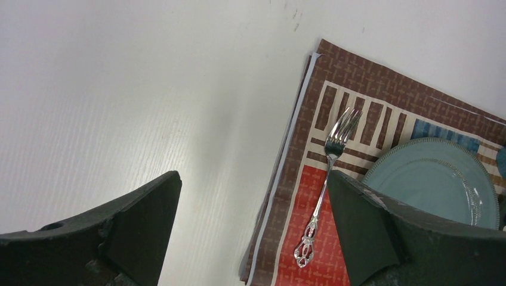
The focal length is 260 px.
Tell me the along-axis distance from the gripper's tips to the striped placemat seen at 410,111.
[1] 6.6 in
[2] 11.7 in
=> [1] 6.6 in
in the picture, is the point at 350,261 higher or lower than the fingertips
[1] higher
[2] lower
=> [2] lower
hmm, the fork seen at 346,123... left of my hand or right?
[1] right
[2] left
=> [1] right
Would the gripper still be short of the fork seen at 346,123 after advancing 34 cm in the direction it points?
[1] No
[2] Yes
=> [1] No
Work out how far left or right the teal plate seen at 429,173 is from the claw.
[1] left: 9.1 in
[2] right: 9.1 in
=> [2] right: 9.1 in
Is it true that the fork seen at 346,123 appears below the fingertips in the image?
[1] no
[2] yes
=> [1] no
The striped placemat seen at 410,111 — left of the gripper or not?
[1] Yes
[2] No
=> [2] No
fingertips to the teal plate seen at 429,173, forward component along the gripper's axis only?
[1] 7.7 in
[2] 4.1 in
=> [2] 4.1 in
